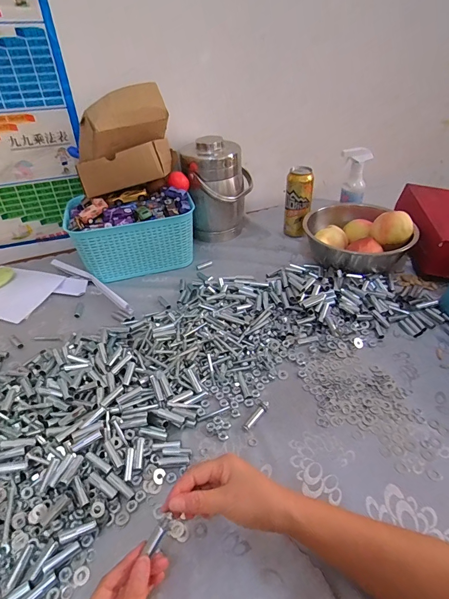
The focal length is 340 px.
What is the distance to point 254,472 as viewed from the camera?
14.21 inches

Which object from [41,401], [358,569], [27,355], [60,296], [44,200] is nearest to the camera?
[358,569]

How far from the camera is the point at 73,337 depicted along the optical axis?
0.646 metres

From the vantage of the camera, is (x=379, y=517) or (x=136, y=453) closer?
(x=379, y=517)

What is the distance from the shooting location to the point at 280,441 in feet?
1.560

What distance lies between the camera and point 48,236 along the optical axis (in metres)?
0.888

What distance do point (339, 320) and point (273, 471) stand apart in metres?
0.298

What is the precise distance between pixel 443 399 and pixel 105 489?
1.602 ft

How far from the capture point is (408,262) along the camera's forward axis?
78.8 cm

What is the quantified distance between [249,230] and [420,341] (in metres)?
0.528

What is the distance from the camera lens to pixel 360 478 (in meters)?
0.431

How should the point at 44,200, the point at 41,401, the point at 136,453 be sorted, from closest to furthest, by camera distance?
the point at 136,453
the point at 41,401
the point at 44,200

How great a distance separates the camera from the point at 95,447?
456mm

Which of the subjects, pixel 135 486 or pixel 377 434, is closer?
pixel 135 486

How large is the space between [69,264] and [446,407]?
802mm

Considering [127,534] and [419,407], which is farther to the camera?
[419,407]

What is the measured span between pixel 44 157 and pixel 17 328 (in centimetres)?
39.7

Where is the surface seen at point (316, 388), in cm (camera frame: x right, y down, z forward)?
(14.4, 14.0, 53.8)

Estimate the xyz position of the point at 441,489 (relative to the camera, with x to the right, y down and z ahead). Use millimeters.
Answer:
(263, 231, 416)

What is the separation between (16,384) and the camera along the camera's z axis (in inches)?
21.24

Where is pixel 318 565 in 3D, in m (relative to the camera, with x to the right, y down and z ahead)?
(0.100, 0.282, 0.363)

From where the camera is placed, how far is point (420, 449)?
45.7cm

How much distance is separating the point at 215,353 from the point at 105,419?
7.65 inches
